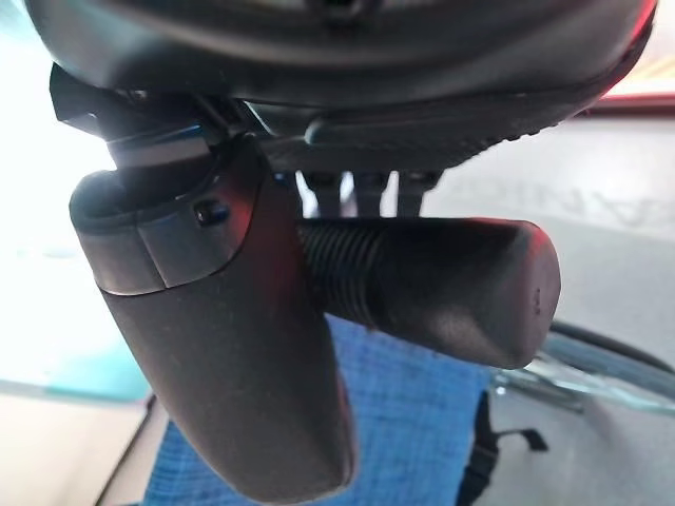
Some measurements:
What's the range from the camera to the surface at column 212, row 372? Roughly 2.8 inches.
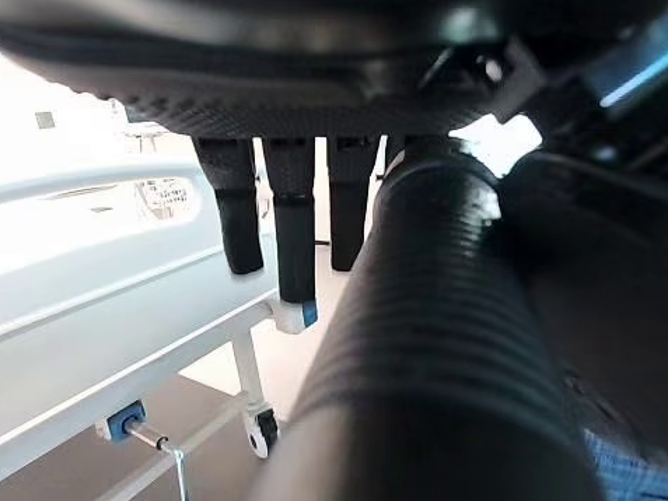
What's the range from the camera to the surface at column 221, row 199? Roughly 5.1 inches.
